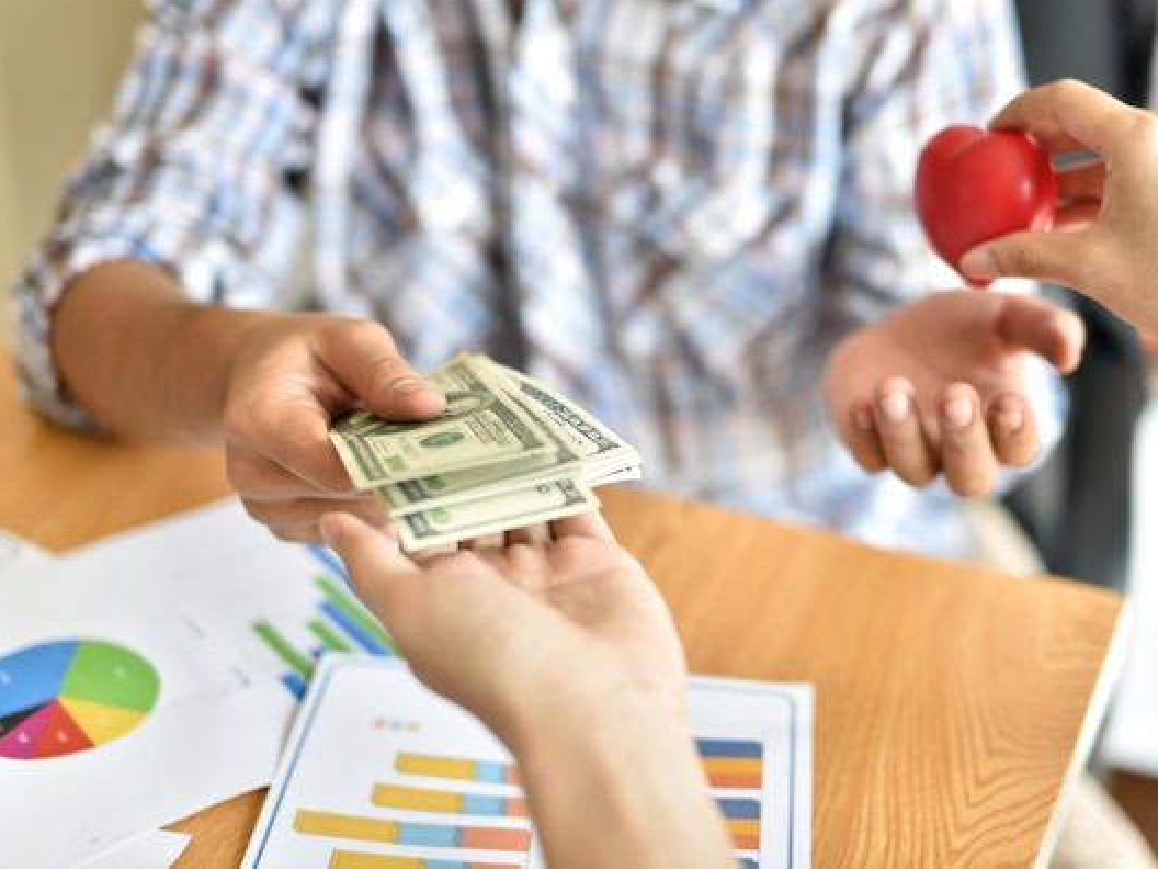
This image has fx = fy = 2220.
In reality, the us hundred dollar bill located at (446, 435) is 5.3 cm wide.
